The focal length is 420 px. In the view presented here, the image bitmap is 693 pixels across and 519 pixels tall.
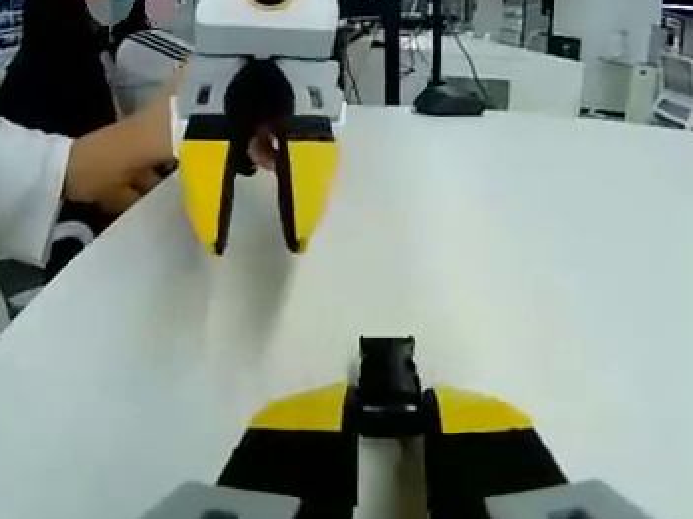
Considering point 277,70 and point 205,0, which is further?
point 277,70

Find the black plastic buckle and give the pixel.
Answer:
[388, 374]

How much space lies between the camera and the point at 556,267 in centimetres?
20.2

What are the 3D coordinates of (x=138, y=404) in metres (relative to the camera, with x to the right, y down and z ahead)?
(-0.078, 0.055, 0.136)

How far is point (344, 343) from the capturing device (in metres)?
0.166

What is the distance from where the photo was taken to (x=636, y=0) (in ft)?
10.409

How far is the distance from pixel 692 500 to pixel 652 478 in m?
0.018

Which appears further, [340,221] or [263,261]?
[340,221]

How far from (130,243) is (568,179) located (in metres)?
0.332

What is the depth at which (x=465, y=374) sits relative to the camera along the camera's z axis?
147 millimetres

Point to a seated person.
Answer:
(58, 32)

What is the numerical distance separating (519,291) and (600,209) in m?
0.130

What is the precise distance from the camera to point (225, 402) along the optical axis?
13.9 cm

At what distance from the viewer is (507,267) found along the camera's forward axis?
0.674 feet

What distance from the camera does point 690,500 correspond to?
8.2 cm

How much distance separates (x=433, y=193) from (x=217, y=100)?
6.58 inches

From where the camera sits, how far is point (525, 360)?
14.9 centimetres

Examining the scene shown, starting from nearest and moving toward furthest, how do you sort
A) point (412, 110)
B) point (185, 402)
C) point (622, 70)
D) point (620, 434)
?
point (620, 434), point (185, 402), point (412, 110), point (622, 70)

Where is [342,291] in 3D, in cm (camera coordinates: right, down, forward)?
(-0.2, 1.5, 19.5)
